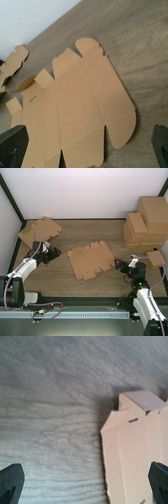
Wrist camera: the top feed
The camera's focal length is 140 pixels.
Query: Between the paper box seen at column 77, row 112 and pixel column 63, row 38, what's the distance? Report lengths in cm. Just the number.
Result: 27
Query: What's nearer the camera in this picture, pixel column 101, row 37 or pixel column 117, row 147?
Result: pixel column 117, row 147
Query: Please give distance of pixel column 101, row 37 from pixel column 66, row 134. Report lengths in cm. Just the number.
Result: 21
Query: Can you tell how far the paper box seen at column 77, row 112 is from the camera? Report lengths in cm. Just the number.
Result: 25
Query: How much distance separates the camera from pixel column 2, row 25? Report lengths in cm. Just the number.
Result: 65
